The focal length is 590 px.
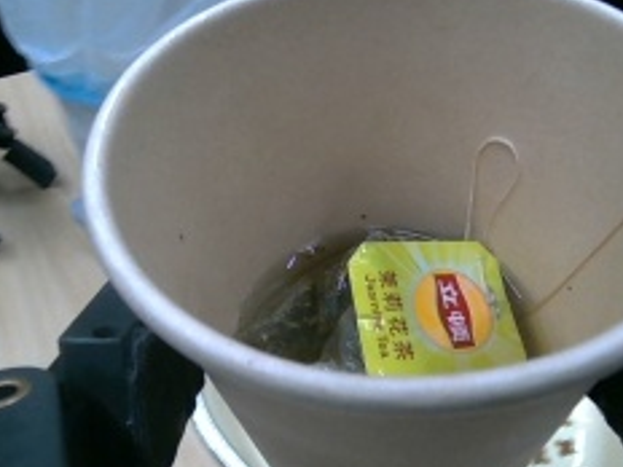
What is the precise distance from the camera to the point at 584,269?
0.092 m

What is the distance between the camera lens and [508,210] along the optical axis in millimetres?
119

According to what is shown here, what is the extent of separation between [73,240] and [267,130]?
370 millimetres

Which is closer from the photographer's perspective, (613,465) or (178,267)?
(178,267)

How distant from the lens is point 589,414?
0.669 ft

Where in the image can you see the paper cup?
[409,250]

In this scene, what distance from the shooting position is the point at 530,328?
0.118 metres

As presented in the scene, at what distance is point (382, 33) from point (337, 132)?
2.6 cm

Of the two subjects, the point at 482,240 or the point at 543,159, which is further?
the point at 482,240

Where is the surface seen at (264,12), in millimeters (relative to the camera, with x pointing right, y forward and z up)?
(-7, 90, 34)

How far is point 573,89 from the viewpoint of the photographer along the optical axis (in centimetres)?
8.7

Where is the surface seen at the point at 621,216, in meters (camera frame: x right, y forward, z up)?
(0.045, 0.083, 0.003)

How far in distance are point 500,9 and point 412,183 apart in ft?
0.169

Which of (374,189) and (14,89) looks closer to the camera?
(374,189)

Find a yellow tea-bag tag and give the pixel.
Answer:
(433, 307)

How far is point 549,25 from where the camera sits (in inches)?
3.37

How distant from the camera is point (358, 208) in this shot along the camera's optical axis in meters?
0.143

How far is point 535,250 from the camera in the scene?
113 mm

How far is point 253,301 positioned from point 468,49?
0.069 meters
